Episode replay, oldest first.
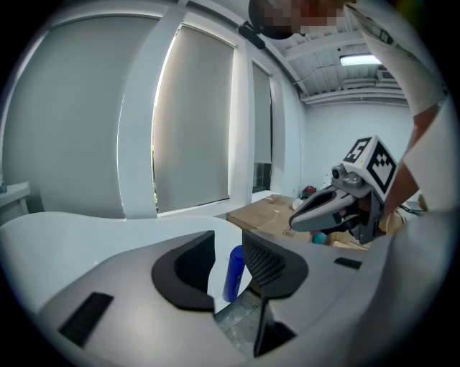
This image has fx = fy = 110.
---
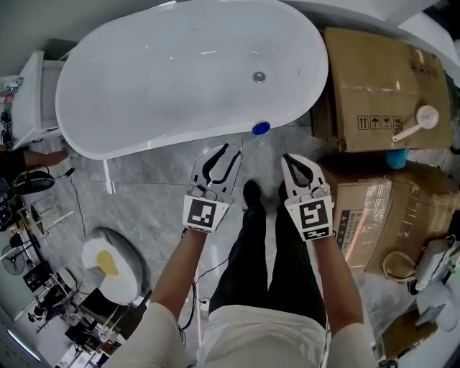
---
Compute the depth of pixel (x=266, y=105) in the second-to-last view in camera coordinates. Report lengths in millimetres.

1484 mm.

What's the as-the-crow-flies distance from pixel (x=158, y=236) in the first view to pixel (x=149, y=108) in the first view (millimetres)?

783 mm.

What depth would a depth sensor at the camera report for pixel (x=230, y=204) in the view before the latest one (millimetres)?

1131 mm.

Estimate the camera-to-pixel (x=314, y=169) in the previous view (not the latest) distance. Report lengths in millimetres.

2347 mm.

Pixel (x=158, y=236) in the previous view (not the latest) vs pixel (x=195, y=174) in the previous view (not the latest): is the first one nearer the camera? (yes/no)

Yes.

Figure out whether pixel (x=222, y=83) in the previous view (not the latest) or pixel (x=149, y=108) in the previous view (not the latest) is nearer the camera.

Pixel (x=149, y=108) in the previous view (not the latest).

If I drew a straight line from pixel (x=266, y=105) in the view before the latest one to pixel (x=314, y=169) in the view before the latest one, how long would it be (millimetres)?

2007 mm.

